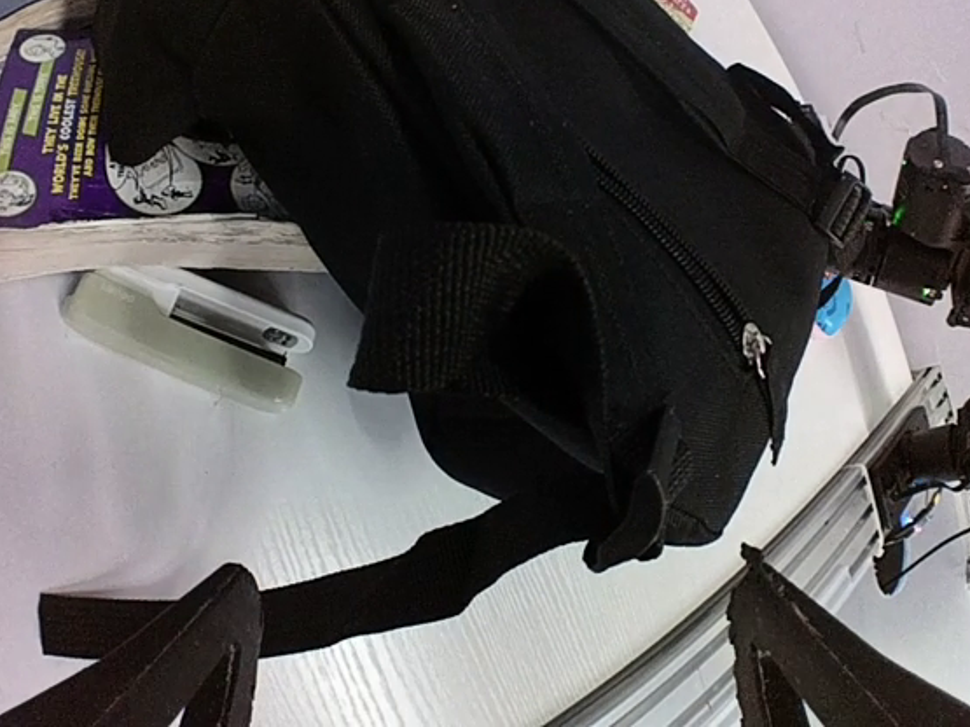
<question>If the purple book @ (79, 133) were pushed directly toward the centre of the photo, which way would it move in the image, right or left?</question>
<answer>Right</answer>
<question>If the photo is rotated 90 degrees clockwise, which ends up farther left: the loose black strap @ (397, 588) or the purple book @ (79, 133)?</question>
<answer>The loose black strap</answer>
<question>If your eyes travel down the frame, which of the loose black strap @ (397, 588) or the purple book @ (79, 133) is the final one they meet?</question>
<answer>The loose black strap</answer>
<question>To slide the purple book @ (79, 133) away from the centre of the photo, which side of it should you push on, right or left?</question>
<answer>Right</answer>
